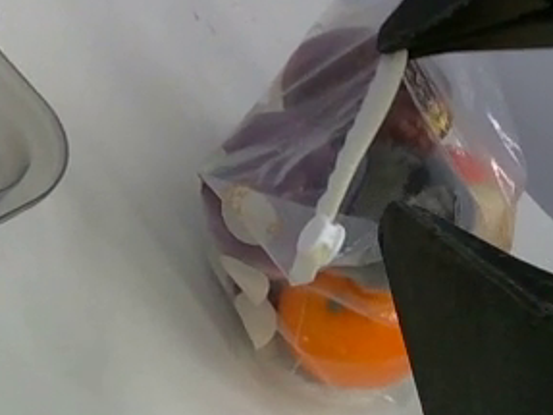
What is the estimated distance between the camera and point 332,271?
338 mm

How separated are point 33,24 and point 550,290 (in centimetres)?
46.2

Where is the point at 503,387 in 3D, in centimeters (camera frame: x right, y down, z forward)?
(3.0, 2.4, 10.7)

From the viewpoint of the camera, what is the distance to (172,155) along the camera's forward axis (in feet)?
1.595

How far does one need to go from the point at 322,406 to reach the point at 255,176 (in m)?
0.144

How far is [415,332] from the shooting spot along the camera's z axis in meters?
0.142

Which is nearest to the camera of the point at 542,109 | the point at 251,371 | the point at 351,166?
the point at 351,166

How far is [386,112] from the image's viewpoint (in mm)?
330

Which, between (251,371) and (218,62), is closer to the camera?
(251,371)

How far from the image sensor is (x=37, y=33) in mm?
493

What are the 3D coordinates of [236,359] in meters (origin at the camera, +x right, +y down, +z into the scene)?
(-0.023, 0.080, 0.409)

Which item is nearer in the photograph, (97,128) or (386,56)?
(386,56)

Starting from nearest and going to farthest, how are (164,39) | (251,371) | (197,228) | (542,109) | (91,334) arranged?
(91,334) < (251,371) < (197,228) < (164,39) < (542,109)

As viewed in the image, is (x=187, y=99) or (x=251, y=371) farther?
(x=187, y=99)

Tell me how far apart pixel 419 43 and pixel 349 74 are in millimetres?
39

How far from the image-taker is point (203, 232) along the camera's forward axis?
0.457 metres

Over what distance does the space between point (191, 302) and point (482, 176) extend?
167 millimetres

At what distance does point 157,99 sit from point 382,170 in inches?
8.98

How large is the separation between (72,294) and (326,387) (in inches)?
5.39

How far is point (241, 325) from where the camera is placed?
42.6cm

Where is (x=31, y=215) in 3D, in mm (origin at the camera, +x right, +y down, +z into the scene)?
(-132, 5, 395)

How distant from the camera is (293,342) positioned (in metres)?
0.375

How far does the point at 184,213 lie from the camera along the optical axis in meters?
0.459
